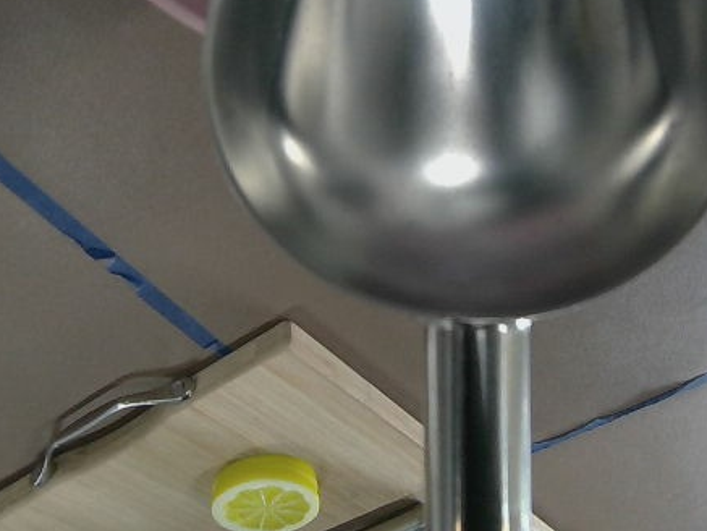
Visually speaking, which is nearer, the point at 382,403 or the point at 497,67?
the point at 497,67

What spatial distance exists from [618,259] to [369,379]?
0.328 meters

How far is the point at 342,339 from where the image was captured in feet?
1.273

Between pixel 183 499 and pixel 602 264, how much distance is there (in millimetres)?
399

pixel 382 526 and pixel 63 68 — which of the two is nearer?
pixel 63 68

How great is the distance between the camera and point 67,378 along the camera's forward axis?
0.391 metres

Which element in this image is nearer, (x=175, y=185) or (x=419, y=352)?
(x=175, y=185)

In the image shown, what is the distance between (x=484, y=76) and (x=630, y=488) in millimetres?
504

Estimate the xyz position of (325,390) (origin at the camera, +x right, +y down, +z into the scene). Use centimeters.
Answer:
(-1.4, 6.4, 38.9)

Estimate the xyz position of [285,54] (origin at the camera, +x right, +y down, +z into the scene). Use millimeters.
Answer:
(-8, -25, 87)

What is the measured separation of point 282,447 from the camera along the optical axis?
16.45 inches

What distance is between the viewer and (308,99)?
0.086 m

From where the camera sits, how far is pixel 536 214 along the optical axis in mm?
84

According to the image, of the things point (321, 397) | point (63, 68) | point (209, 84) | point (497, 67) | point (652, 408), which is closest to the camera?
point (497, 67)

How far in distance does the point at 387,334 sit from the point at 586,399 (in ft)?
0.458

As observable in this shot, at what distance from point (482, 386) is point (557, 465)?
0.421 meters

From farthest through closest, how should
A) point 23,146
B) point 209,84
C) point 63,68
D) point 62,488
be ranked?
point 62,488 → point 23,146 → point 63,68 → point 209,84

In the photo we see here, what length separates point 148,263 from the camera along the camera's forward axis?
34.2cm

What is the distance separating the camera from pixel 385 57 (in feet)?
0.267

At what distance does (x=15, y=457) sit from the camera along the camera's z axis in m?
0.433

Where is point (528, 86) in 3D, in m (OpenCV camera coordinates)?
(0.019, -0.020, 0.080)

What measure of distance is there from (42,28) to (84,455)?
24.5cm

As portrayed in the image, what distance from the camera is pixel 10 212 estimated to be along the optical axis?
31.8 centimetres
